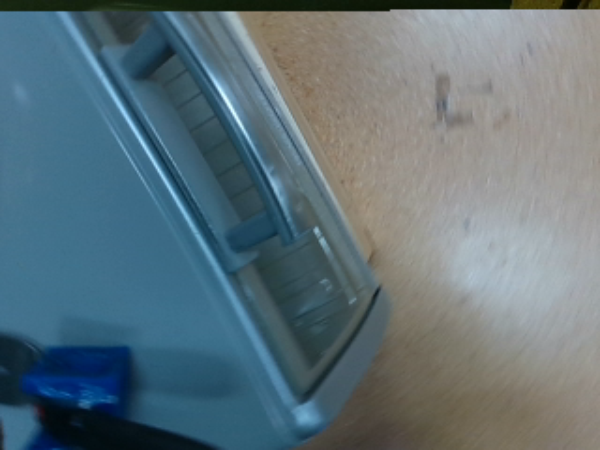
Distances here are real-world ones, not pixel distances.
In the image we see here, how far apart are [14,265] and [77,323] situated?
4.6cm

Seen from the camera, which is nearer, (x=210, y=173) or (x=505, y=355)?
(x=210, y=173)

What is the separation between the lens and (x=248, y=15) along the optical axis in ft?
1.63

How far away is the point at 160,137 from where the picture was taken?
0.29 meters

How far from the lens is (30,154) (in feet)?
0.97

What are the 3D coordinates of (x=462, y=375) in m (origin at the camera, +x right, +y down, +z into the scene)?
(0.138, 0.138, 0.523)

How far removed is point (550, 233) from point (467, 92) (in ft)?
0.46

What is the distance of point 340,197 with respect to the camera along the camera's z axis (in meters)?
0.48

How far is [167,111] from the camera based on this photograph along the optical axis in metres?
0.30

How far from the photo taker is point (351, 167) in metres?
0.51

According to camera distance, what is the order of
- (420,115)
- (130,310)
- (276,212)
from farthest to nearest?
(420,115) → (130,310) → (276,212)

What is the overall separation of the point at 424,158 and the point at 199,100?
0.682 feet

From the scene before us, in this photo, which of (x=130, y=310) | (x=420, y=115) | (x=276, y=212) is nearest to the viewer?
(x=276, y=212)

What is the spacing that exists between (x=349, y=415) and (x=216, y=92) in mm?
383

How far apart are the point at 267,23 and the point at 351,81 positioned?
9.1 centimetres

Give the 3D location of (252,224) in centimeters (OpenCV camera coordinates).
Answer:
(-2.9, 0.0, 28.3)

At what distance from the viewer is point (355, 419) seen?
54.8 centimetres

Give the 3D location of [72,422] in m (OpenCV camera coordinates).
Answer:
(-0.108, 0.090, 0.261)

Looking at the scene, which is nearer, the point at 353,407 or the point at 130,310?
the point at 130,310

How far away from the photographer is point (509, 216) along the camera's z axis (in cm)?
49.5

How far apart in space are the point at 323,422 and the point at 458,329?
9.89 inches

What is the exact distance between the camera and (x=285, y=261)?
403mm

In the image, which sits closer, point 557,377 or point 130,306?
point 130,306
